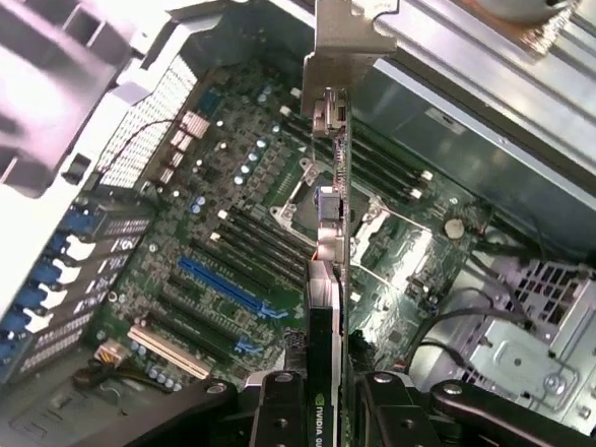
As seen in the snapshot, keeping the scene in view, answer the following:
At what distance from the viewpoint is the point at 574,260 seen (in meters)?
0.380

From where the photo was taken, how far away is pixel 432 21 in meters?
0.414

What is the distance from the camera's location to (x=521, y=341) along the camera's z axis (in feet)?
1.046

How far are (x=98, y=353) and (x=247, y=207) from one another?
0.192 m

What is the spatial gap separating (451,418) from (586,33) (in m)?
0.485

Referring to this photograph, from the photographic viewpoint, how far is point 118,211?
11.89 inches

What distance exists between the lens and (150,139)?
0.332 metres

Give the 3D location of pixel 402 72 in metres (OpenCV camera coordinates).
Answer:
(0.064, -0.093, 0.244)

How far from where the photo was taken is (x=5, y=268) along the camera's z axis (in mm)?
242

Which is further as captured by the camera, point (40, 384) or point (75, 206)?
point (40, 384)

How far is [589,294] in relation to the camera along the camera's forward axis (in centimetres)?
32.0

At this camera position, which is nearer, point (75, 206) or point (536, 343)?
point (75, 206)

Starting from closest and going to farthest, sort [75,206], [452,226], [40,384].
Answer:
[75,206]
[40,384]
[452,226]

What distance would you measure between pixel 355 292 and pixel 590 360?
0.202 m

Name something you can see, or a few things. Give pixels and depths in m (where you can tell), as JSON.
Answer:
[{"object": "gpu", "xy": [330, 232]}, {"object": "bracket", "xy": [342, 48], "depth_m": 0.112}]

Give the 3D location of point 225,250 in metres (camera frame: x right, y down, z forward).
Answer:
(-0.070, 0.026, 0.392)

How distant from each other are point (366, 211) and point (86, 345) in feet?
0.998

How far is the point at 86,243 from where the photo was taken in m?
0.285
